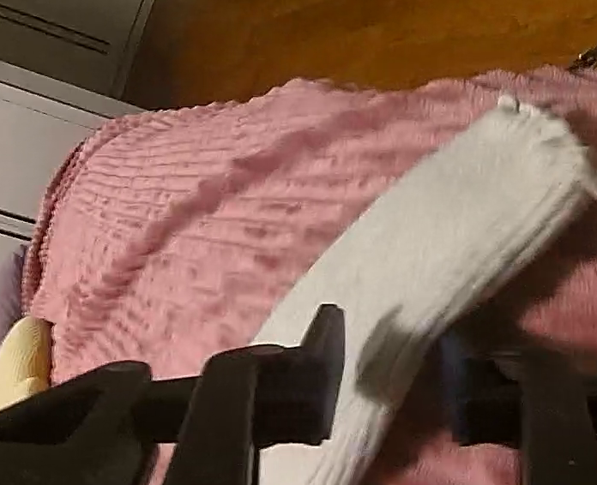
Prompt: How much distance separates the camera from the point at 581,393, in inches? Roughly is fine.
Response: around 3 inches

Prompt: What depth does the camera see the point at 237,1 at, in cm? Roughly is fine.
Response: around 215 centimeters

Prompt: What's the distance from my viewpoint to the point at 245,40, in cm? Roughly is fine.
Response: around 197 centimeters

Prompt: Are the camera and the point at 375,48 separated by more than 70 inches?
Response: nope

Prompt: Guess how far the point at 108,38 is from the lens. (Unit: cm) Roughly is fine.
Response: around 356 centimeters

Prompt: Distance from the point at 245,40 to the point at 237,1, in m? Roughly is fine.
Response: around 0.28 meters

